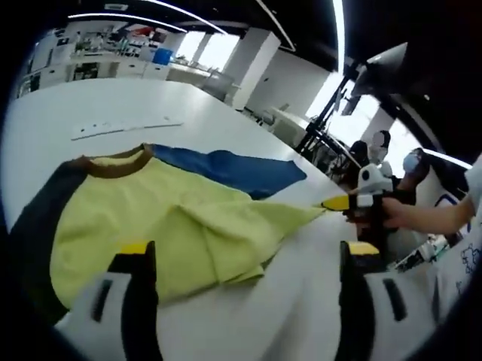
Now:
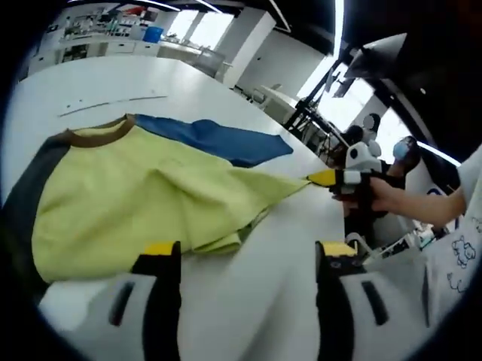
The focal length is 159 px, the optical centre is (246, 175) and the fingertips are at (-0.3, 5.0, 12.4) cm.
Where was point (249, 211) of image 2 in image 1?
[270, 244]
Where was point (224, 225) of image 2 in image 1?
[248, 260]
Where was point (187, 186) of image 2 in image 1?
[210, 222]
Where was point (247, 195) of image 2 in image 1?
[266, 228]
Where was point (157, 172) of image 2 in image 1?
[179, 208]
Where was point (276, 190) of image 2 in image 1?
[292, 220]
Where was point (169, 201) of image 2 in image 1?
[194, 239]
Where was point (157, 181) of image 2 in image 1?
[180, 218]
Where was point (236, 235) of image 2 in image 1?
[260, 267]
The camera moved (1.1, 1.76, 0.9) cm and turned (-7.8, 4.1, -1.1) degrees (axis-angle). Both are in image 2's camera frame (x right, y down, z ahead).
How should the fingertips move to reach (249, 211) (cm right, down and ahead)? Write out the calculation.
Match in image 1: (270, 244)
Lens distortion: small
Corrected for the turn = (270, 244) rotated by (7.8, -4.1, 1.1) degrees = (257, 219)
Parallax in x = 257 − 249 = 8 px, too small to triangulate
Depth ≈ 18.8 cm
Right of the camera = (x − centre x) × depth / focal length = (249 − 246) × 18.8 / 159 = 0.4 cm
Down from the camera = (y − centre y) × depth / focal length = (211 − 175) × 18.8 / 159 = 4.3 cm
Offset = (right, down, depth) − fingertips = (0.4, 4.3, 18.8) − (-0.3, 5.0, 12.4) = (0.7, -0.7, 6.4) cm
Between the fingers? no
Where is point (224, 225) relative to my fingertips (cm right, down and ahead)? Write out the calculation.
Match in image 1: (248, 260)
Lens distortion: too large to triangulate
Depth ≈ 14.8 cm
Right of the camera ≈ -2.2 cm
Down from the camera ≈ 4.9 cm
Offset = (right, down, depth) − fingertips = (-2.2, 4.9, 14.8) − (-0.3, 5.0, 12.4) = (-1.9, -0.1, 2.4) cm
Between the fingers? no
